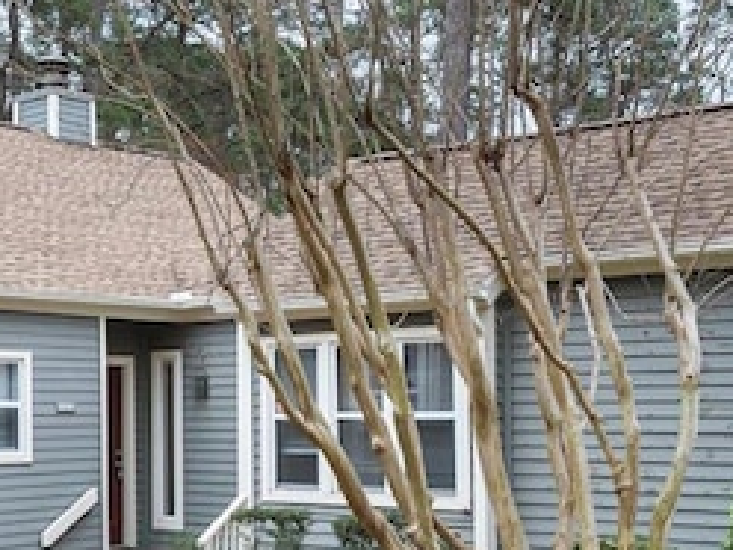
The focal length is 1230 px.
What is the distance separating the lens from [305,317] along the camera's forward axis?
1122 centimetres

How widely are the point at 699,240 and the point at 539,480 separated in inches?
89.2

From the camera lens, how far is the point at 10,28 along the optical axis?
23023 millimetres

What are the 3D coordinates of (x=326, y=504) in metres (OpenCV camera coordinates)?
(-0.36, 2.04, 10.93)

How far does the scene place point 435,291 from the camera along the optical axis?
247 inches

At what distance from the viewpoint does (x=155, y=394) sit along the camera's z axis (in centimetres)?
1320

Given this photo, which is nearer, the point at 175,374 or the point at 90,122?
the point at 175,374

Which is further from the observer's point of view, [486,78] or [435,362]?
[435,362]

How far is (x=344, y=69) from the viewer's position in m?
5.81

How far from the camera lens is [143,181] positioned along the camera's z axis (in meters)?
16.6

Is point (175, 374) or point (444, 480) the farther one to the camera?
point (175, 374)

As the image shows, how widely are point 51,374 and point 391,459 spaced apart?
6762mm

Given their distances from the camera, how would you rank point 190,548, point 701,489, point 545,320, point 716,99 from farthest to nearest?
point 190,548 > point 701,489 > point 716,99 > point 545,320

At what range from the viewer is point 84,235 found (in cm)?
1370

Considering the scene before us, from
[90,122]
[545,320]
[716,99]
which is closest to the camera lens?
[545,320]

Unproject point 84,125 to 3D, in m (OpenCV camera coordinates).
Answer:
(-4.00, -2.12, 17.40)

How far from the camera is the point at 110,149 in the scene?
17.5 meters

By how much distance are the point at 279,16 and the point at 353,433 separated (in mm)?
4667

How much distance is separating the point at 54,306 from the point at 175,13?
20.1ft

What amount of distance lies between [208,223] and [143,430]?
2.72 meters

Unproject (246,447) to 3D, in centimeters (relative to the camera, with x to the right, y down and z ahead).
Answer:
(-110, 160, 1131)

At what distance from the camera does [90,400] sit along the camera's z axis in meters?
12.3

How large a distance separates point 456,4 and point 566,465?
3384 mm
